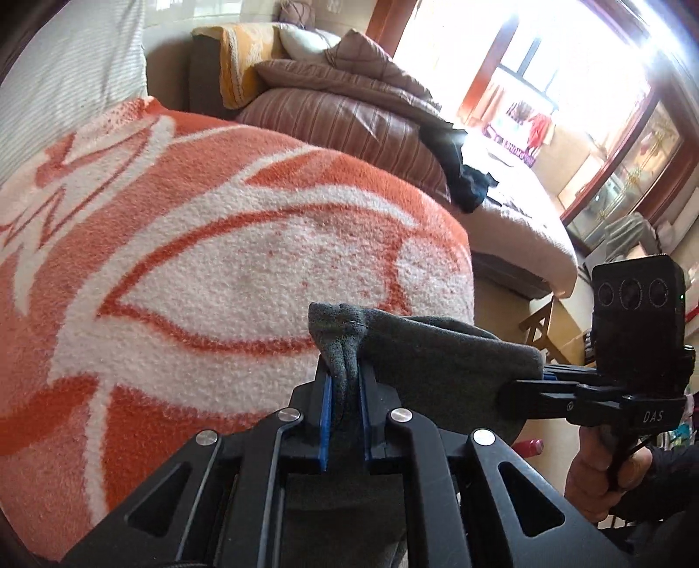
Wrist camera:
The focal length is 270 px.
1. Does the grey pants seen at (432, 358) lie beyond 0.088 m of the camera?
yes
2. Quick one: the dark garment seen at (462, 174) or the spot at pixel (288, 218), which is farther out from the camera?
the dark garment seen at (462, 174)
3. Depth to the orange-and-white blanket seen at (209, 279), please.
0.199 m
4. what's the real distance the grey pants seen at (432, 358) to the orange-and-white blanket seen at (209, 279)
0.175 m
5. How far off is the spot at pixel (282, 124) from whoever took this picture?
0.664 m
